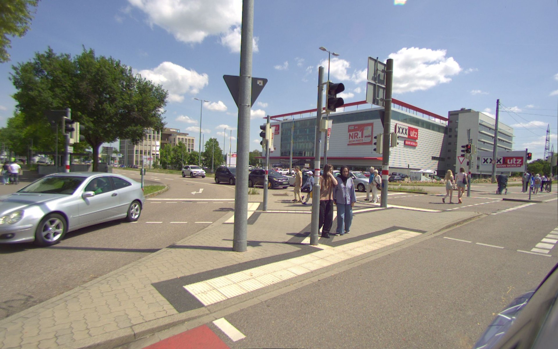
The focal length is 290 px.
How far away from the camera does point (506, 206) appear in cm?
1252

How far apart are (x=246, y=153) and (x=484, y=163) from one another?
249 ft

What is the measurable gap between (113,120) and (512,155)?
73095 mm

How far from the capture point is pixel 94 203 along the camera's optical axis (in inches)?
267

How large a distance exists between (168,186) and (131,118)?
22.9ft

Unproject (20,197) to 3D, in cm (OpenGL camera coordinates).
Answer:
(-516, -51, -585)

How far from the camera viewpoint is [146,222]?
8.11 metres

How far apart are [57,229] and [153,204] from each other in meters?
6.51

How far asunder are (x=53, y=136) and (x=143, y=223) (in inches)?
2350

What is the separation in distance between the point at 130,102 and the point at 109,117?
2080 mm

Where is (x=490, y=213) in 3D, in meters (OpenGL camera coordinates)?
(7.85, -1.47, -10.53)

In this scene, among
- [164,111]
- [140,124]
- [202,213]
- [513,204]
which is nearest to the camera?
[202,213]

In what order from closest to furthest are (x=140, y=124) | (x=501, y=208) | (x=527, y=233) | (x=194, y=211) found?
(x=527, y=233), (x=194, y=211), (x=501, y=208), (x=140, y=124)

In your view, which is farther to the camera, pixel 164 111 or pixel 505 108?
pixel 505 108

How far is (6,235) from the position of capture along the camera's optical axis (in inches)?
208

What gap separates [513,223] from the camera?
27.3 ft

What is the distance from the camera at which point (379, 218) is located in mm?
8854

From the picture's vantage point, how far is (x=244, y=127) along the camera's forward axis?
17.0ft

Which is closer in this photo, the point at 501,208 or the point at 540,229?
the point at 540,229

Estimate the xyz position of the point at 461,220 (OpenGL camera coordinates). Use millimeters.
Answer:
(5615, -1430, -8693)

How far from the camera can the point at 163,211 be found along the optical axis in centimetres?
1018

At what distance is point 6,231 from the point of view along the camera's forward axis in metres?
5.24

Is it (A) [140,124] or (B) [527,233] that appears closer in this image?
(B) [527,233]
